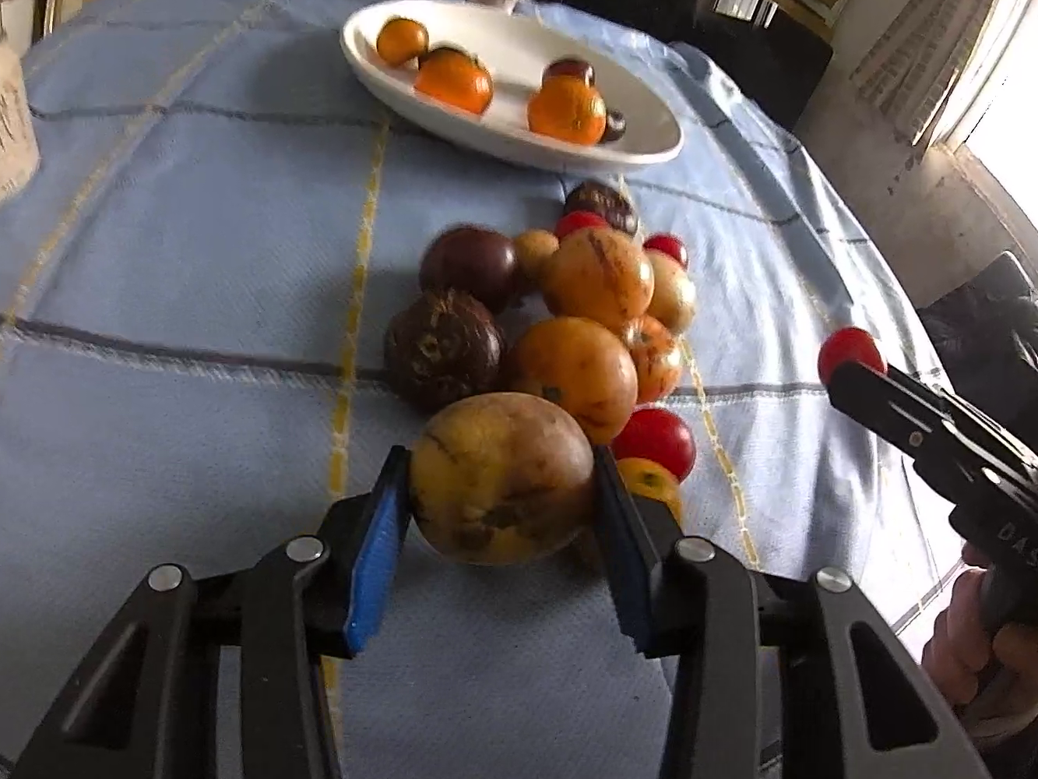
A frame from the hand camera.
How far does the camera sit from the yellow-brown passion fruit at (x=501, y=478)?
0.11 meters
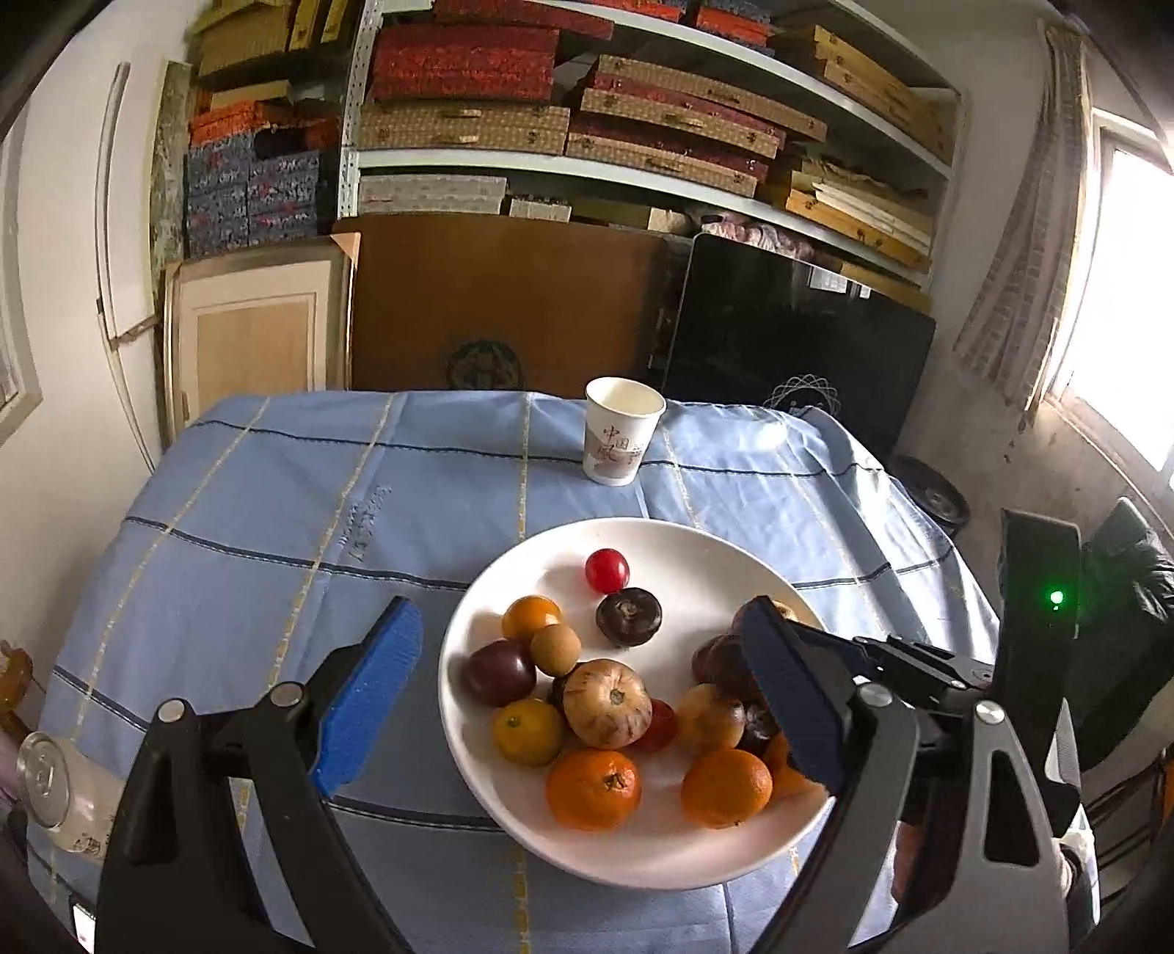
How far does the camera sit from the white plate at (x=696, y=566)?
0.33 meters
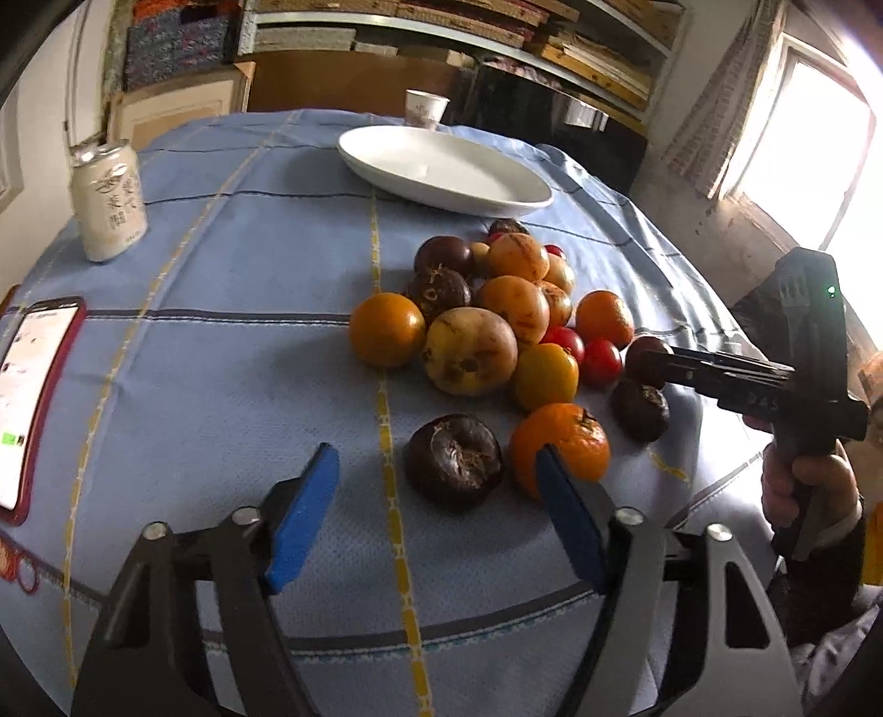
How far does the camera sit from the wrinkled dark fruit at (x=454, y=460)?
0.13 meters
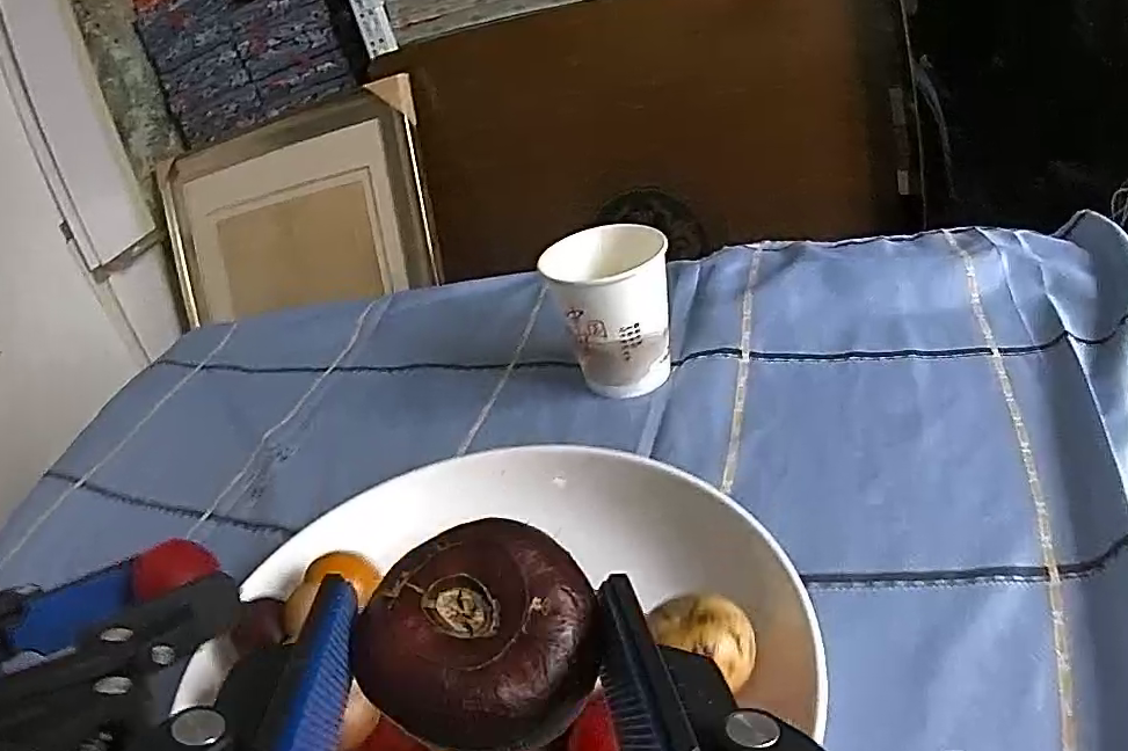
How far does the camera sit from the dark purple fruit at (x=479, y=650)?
0.11 meters
